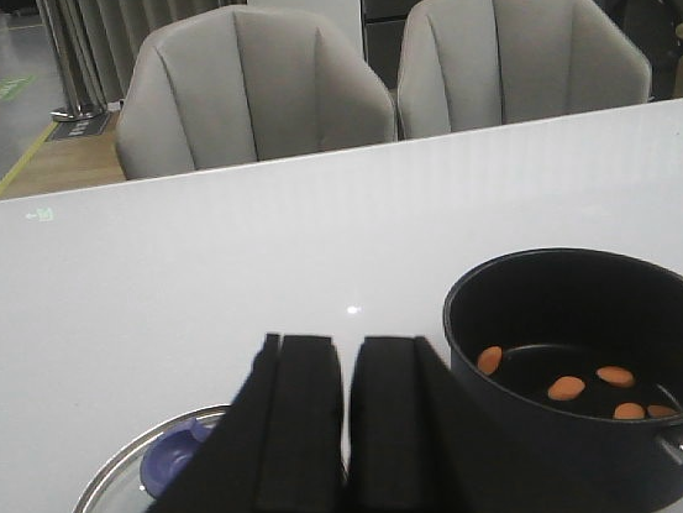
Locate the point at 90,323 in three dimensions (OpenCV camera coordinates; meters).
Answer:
(-0.234, 0.062, 0.574)

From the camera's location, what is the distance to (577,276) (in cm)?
43.9

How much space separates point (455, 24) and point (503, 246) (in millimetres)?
690

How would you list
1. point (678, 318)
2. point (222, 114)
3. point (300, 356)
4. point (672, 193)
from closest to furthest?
1. point (300, 356)
2. point (678, 318)
3. point (672, 193)
4. point (222, 114)

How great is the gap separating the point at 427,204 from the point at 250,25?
0.607 m

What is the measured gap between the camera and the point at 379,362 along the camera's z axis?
103mm

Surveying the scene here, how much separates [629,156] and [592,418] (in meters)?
0.591

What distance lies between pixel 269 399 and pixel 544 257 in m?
0.386

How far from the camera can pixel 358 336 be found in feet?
1.700

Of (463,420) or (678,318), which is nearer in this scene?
(463,420)

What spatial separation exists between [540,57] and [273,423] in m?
1.233

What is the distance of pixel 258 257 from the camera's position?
0.650 metres

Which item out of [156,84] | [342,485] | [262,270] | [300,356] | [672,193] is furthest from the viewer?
[156,84]

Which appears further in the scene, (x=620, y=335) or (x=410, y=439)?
(x=620, y=335)

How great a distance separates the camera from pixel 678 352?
1.308 feet

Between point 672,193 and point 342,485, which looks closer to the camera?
point 342,485

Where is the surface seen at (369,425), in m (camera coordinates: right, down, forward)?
(0.004, 0.024, 0.089)

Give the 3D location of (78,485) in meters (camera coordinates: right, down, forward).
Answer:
(-0.174, 0.151, 0.411)

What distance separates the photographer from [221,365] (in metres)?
0.503

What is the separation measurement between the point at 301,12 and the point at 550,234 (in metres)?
0.725

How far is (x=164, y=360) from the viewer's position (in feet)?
1.692

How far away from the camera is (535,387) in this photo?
0.440 metres

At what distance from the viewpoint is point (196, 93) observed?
1.100m
